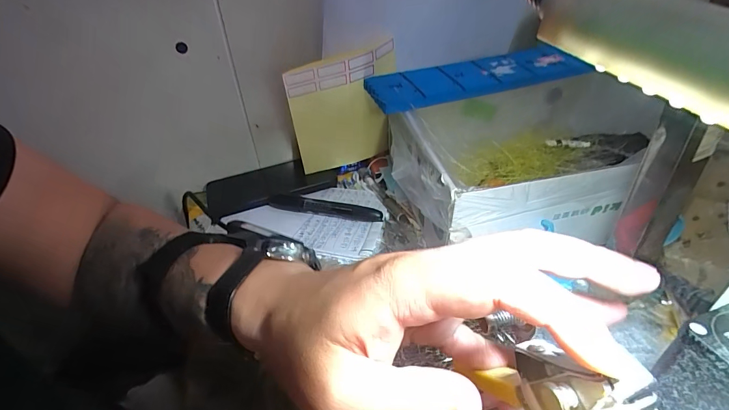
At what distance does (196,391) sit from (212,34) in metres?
0.358

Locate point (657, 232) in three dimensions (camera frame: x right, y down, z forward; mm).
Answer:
(209, 19, 265)

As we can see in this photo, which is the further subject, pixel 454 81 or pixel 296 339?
pixel 454 81

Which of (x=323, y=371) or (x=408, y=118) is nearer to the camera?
(x=323, y=371)

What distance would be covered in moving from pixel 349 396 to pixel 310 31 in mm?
458

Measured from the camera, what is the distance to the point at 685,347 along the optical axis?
0.183 meters

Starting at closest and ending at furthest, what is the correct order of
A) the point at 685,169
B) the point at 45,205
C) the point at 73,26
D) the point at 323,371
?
1. the point at 323,371
2. the point at 685,169
3. the point at 45,205
4. the point at 73,26

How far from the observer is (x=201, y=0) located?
39.2 centimetres

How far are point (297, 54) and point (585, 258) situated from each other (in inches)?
19.86

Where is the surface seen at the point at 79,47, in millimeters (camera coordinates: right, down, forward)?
(-291, -160, 377)

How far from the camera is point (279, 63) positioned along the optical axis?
599 millimetres

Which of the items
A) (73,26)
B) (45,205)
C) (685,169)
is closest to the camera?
(685,169)

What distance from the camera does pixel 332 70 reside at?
0.386 metres

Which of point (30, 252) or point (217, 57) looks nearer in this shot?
point (30, 252)

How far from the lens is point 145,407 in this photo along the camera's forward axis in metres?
0.376

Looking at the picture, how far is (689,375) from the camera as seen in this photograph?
0.185m

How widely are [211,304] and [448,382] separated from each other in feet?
0.449

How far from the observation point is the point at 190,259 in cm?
24.3

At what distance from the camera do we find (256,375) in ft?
0.909

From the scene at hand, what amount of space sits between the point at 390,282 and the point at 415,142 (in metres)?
0.224

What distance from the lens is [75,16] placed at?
36.3 cm

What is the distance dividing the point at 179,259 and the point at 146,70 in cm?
28.1

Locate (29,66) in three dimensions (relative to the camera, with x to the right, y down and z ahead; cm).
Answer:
(-33.8, -14.0, 37.4)
